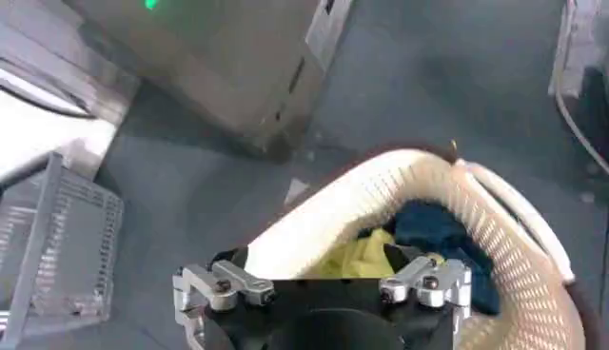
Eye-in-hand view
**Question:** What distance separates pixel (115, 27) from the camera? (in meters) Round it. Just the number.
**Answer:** 0.33

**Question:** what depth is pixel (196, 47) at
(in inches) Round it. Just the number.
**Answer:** 15

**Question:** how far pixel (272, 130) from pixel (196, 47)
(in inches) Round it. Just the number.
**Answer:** 7

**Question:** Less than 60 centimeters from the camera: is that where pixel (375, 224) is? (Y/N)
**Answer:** Y

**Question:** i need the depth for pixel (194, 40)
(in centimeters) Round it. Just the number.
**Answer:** 39

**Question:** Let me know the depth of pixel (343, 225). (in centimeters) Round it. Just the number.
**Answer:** 39

